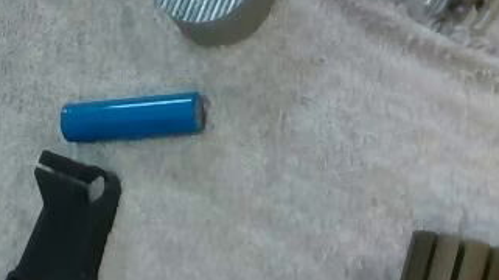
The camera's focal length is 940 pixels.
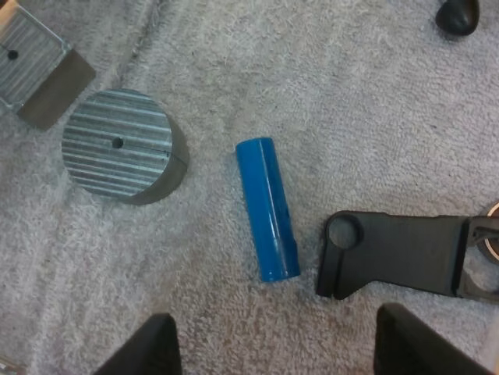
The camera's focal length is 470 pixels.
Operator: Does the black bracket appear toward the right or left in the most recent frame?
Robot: Right.
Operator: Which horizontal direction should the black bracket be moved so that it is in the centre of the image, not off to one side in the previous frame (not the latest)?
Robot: Right.
